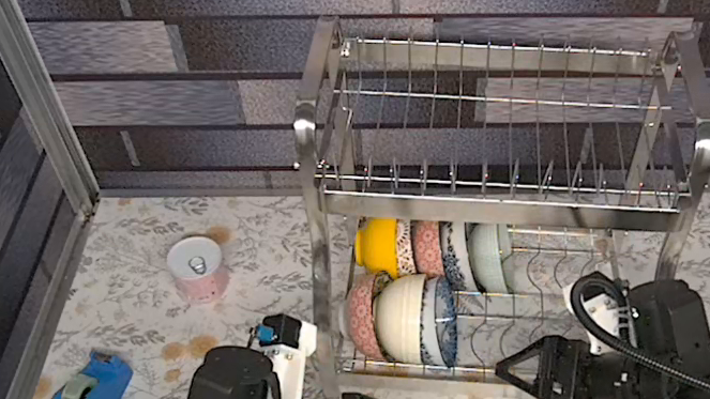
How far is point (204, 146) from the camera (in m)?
1.21
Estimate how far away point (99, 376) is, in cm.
97.7
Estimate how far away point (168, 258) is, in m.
1.08
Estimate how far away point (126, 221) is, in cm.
120.1
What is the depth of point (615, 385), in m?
0.75
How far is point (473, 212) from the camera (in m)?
0.74
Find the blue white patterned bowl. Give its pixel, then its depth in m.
(463, 248), 0.999 m
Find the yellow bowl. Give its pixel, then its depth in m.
(376, 241), 1.024 m
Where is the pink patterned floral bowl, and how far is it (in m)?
(361, 297), 0.943 m
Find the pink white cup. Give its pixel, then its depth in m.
(195, 261), 1.077 m
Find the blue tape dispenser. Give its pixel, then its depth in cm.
(92, 398), 96.1 cm
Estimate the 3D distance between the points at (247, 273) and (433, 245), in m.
0.30
